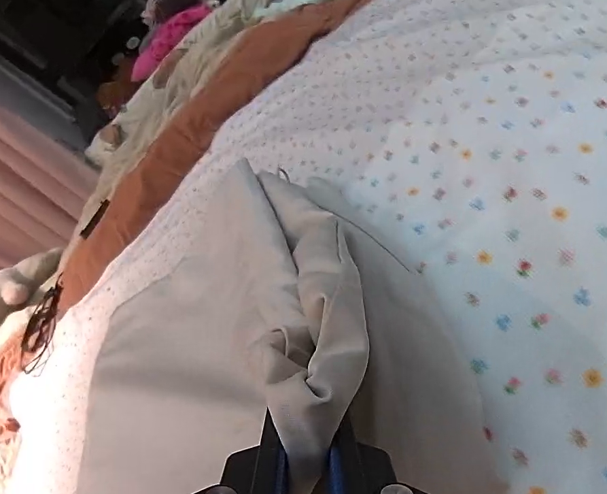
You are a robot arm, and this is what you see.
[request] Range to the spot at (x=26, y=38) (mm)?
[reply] 1460 millimetres
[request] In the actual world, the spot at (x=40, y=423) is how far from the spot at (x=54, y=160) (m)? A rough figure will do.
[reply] 1.11 metres
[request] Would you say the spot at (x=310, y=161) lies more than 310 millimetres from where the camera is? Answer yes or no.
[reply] yes
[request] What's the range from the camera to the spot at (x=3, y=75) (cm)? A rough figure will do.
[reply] 187 centimetres
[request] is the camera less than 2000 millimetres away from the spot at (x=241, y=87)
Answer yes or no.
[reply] yes
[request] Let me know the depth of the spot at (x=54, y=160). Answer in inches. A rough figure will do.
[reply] 56 inches
